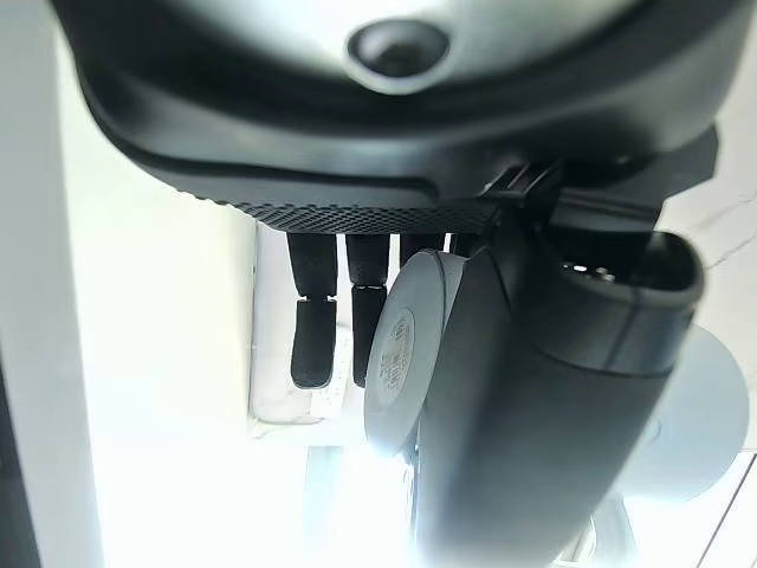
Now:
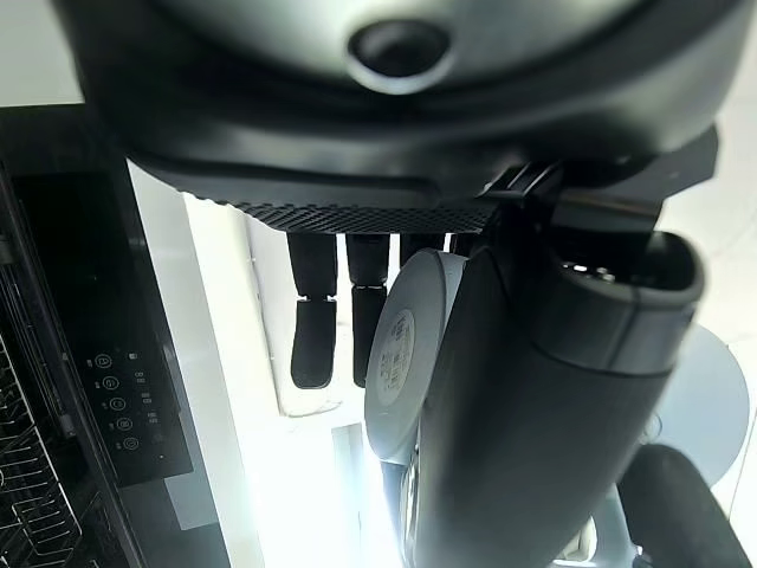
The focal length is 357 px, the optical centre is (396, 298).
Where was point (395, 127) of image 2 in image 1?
on the gripper
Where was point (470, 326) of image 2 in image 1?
on the gripper
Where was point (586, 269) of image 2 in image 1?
on the gripper
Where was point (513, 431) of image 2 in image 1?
on the gripper
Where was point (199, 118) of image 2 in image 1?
on the gripper
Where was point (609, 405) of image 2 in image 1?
on the gripper
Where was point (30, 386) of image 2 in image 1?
out of view
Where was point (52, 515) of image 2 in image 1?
out of view
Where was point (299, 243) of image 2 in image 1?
on the gripper
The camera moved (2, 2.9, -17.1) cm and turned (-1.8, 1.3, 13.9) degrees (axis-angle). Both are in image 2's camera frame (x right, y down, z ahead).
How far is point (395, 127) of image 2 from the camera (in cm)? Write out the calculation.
Match in image 1: it moves with the camera, so can't triangulate
Depth ≈ 5.1 cm
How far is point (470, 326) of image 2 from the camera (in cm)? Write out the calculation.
Match in image 1: it moves with the camera, so can't triangulate
Depth ≈ 7.0 cm
